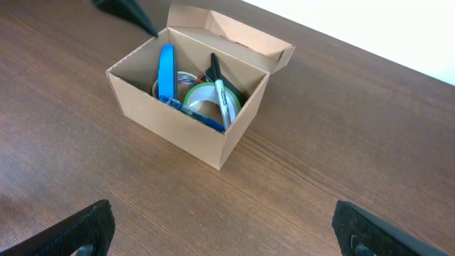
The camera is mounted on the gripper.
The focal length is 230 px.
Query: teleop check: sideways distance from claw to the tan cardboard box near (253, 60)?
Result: 4.4 centimetres to the right
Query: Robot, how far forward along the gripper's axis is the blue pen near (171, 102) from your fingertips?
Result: ~23.3 centimetres
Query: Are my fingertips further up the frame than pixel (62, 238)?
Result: yes
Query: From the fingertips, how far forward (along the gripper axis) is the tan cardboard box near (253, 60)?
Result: ~32.0 centimetres
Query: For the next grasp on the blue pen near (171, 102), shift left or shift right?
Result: left
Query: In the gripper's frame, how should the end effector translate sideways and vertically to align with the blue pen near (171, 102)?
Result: 7.6 centimetres to the left / 3.0 centimetres down
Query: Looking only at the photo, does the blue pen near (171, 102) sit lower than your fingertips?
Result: no
